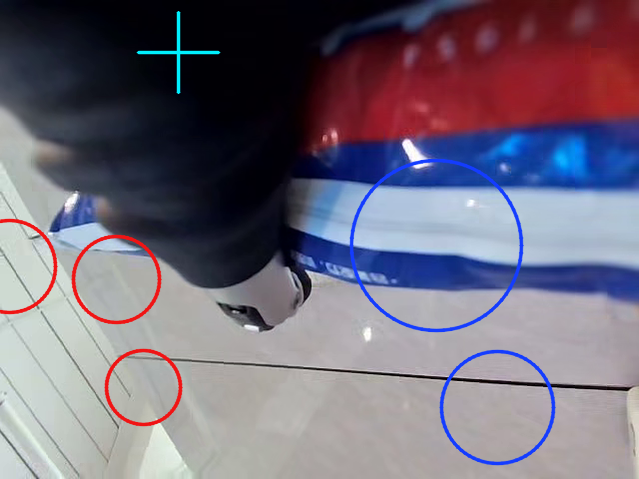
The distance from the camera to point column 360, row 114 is 59 mm.
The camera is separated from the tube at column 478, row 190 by 53 mm.
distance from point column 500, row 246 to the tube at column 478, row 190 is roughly 11 mm
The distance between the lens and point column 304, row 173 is 68 mm.
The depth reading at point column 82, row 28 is 36 mm.
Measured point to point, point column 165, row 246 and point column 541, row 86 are 75 mm apart.
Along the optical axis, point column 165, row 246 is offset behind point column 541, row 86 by 22 mm.
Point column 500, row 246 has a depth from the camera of 54 mm.
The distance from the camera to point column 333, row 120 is 61 mm.
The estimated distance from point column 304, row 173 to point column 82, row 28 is 42 mm.
